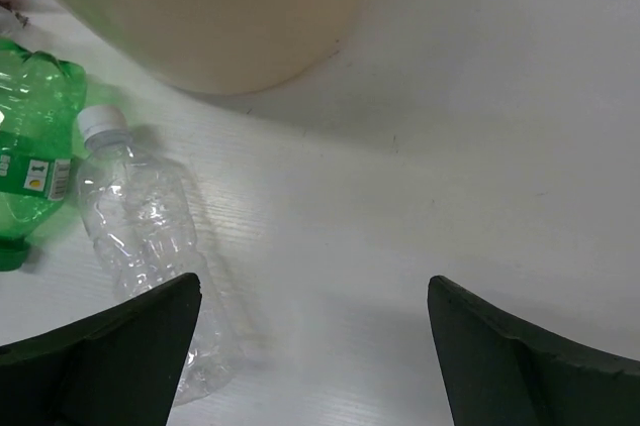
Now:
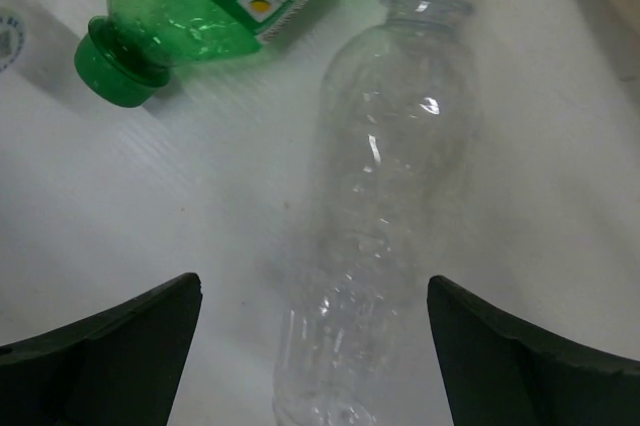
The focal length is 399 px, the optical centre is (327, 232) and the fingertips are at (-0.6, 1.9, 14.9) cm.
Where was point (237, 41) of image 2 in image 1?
[42, 206]
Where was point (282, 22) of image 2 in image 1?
[55, 186]
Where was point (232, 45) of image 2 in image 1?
[42, 209]
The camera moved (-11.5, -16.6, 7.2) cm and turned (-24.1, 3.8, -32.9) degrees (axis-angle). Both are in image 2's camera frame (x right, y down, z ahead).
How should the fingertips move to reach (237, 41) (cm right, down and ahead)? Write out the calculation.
Match in image 1: (42, 206)
Lens distortion: small
Without the rotation = (42, 206) rotated by (24.1, -3.8, 32.9) degrees = (60, -197)
Disparity in y = -197 - 41 = -238 px
Pixels from centre = -197 - 232 = -429 px
Depth = (focal length × move down - pixels from centre × move ahead) / disparity = (399 × (-16.6) - (-429) × 7.2) / (-238) = (-6623.4 - (-3088.8)) / (-238) = -3534.6 / (-238) = 14.9 cm
Right of the camera = (x - centre x) × depth / focal length = (237 - 327) × 14.9 / 399 = -3.4 cm
Down from the camera = (y - centre y) × depth / focal length = (41 - 232) × 14.9 / 399 = -7.1 cm
Offset = (right, down, depth) - fingertips = (-3.4, -7.1, 14.9) - (-0.6, 1.9, 14.9) = (-2.8, -9.0, 0.0) cm
Between the fingers? no
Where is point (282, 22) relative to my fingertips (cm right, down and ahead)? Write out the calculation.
Match in image 1: (55, 186)
Lens distortion: small
Without the rotation = (55, 186) rotated by (24.1, -3.8, 32.9) degrees = (85, -215)
Disparity in y = -215 - 22 = -237 px
Pixels from centre = -215 - 232 = -447 px
Depth = (focal length × move down - pixels from centre × move ahead) / disparity = (399 × (-16.6) - (-447) × 7.2) / (-237) = (-6623.4 - (-3218.4)) / (-237) = -3405 / (-237) = 14.4 cm
Right of the camera = (x - centre x) × depth / focal length = (282 - 327) × 14.4 / 399 = -1.6 cm
Down from the camera = (y - centre y) × depth / focal length = (22 - 232) × 14.4 / 399 = -7.6 cm
Offset = (right, down, depth) - fingertips = (-1.6, -7.6, 14.4) - (-0.6, 1.9, 14.9) = (-1.0, -9.5, -0.5) cm
Between the fingers? no
